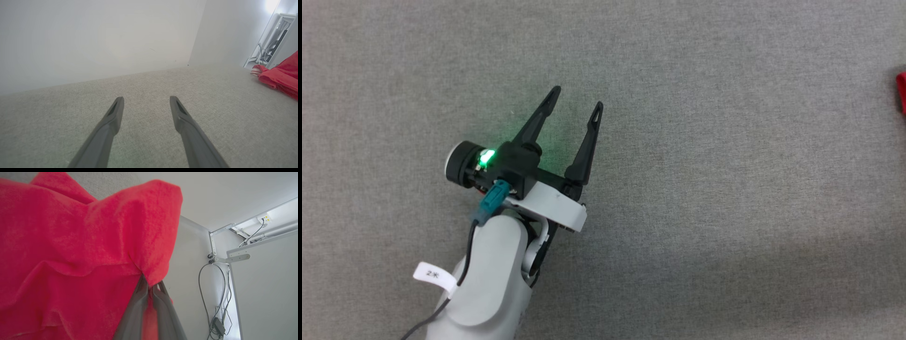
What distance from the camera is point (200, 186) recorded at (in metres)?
0.597
